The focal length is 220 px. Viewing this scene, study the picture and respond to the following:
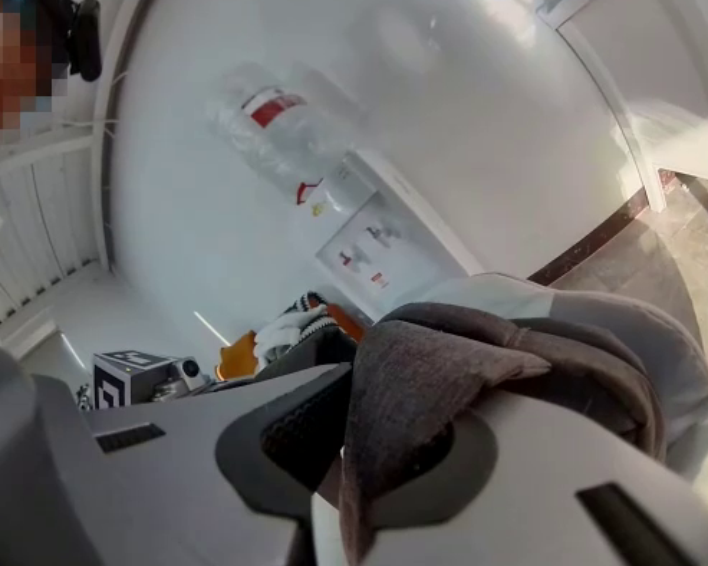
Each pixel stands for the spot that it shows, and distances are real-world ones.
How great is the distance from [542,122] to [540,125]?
0.011 meters

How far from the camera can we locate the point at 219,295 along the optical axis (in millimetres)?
1371

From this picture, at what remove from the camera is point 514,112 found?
1.449 ft

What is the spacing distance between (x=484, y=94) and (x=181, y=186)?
148.4 cm

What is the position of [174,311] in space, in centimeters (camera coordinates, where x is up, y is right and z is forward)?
(-31.7, -174.7, 179.6)

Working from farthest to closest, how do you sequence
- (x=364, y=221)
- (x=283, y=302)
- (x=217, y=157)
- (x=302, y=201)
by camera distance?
(x=283, y=302), (x=217, y=157), (x=302, y=201), (x=364, y=221)

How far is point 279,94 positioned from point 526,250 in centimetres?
95.1

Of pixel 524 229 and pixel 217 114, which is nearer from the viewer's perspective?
pixel 217 114

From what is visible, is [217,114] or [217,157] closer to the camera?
[217,114]

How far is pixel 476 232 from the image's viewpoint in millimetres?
687

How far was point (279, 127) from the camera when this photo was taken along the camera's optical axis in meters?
0.446

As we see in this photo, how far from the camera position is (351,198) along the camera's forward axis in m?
0.450

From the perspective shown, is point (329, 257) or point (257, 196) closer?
point (329, 257)

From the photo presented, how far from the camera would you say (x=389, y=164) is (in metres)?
0.637

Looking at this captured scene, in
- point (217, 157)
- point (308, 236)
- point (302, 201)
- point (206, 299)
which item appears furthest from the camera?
point (206, 299)

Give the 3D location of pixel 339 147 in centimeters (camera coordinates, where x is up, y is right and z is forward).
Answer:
(35.7, -4.0, 50.6)

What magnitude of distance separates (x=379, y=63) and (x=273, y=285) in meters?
1.087

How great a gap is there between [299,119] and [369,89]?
293mm

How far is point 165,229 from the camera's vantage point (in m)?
1.217

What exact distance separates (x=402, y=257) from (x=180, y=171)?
1.289 m

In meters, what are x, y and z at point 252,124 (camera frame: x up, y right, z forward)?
(0.404, -0.271, 0.445)

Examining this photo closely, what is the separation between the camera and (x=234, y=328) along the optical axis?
4.992ft

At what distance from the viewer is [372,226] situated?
0.474 metres
